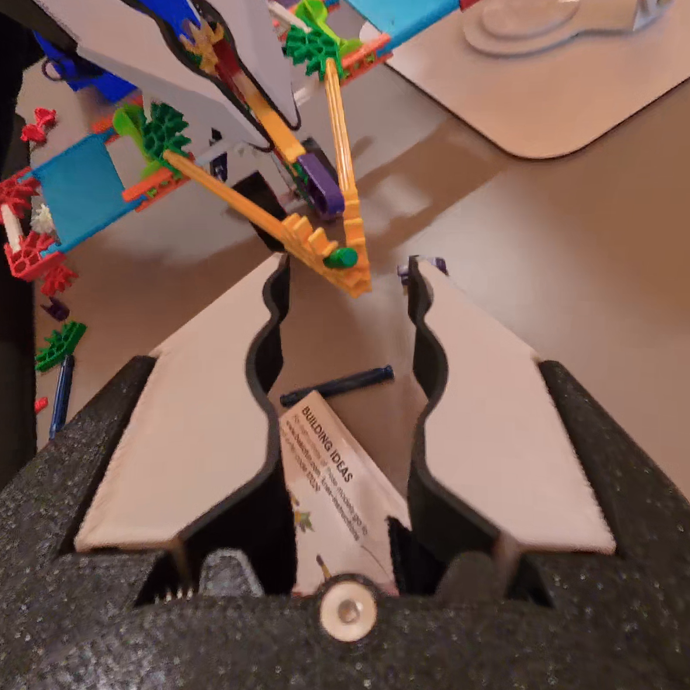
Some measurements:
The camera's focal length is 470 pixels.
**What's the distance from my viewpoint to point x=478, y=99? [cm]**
~27.3 cm

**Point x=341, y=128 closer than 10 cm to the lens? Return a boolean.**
false

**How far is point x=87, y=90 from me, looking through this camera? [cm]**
~48.2 cm

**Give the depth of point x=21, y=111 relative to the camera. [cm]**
~51.3 cm

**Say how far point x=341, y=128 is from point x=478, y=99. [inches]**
~5.5 in

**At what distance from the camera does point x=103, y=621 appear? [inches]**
~2.2 in

